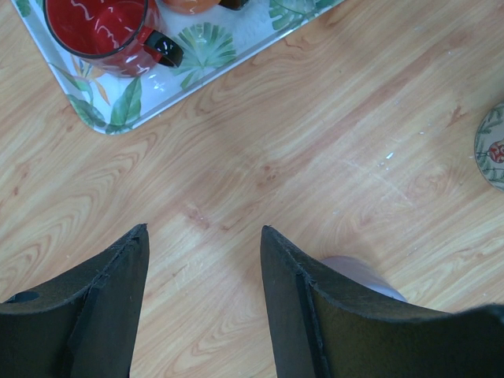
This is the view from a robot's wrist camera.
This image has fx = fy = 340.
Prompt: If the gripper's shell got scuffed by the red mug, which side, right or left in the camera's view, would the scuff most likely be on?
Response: left

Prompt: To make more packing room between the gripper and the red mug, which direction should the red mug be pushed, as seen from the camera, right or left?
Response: left

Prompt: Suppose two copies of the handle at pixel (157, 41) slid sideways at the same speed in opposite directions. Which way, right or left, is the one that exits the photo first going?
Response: left

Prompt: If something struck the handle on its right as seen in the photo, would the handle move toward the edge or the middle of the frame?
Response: the edge

